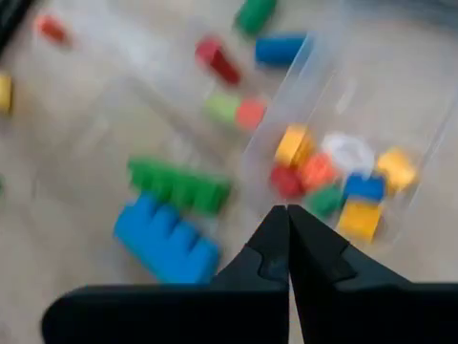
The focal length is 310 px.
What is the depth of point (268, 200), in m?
0.340
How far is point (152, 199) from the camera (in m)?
0.360
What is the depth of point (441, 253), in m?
0.271
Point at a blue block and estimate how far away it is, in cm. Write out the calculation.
Pixel: (177, 254)
Endpoints: (147, 268), (186, 221)
Size in the image = √((186 − 147)² + (268 − 221)²) = 61 px
Real size ≈ 6.6 cm
Distance from the camera = focal length × real size / size in the image = 310 × 6.6 / 61 = 33.5 cm
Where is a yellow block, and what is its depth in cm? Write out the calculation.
Pixel: (361, 215)
Endpoints: (341, 212), (377, 224)
Size in the image = √((377 − 341)² + (224 − 212)²) = 38 px
Real size ≈ 3.2 cm
Distance from the camera = focal length × real size / size in the image = 310 × 3.2 / 38 = 26.1 cm
